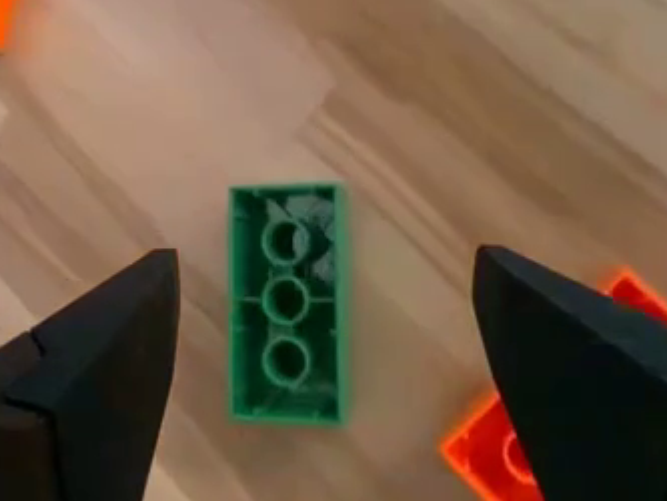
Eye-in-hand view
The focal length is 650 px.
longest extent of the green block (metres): 0.069
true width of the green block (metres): 0.034
